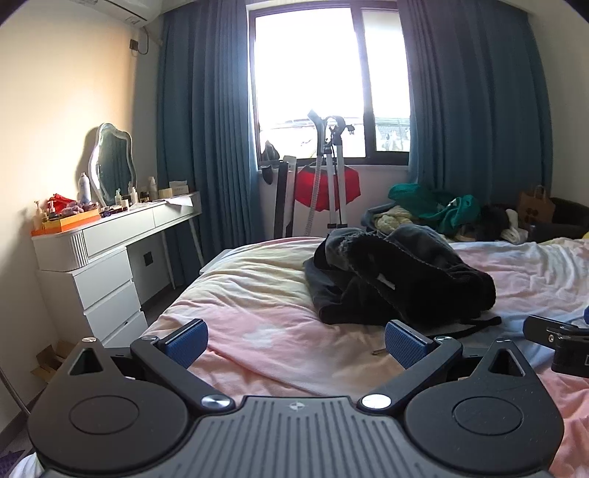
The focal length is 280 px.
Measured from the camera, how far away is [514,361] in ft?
0.22

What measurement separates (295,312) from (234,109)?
1.75 metres

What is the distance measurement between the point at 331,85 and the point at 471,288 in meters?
1.94

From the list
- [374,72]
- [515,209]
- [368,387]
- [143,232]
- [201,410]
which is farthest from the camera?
[374,72]

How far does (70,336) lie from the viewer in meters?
0.94

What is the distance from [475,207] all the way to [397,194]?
1.663ft

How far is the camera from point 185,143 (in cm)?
183.9

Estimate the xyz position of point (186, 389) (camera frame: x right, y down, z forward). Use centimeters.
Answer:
(-3.1, 3.7, 6.6)

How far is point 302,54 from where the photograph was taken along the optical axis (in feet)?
5.69

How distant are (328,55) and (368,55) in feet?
1.04

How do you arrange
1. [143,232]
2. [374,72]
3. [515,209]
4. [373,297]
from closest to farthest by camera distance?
[373,297] → [143,232] → [515,209] → [374,72]

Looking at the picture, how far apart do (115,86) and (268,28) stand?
1.32m

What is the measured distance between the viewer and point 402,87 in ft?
5.52

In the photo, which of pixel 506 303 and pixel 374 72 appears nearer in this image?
pixel 506 303

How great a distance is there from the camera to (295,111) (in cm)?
189.3

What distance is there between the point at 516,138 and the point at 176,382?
7.649 feet

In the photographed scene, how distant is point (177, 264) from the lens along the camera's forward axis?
81.76 inches

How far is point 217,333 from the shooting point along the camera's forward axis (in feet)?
1.32

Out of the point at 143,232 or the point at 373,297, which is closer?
the point at 373,297

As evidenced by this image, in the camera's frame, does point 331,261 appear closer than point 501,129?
Yes

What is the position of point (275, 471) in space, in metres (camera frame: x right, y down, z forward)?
(-0.004, 0.041, 0.040)

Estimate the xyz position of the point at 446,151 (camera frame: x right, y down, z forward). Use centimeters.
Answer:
(100.5, -71.3, 157.2)

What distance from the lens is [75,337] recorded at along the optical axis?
92.8cm
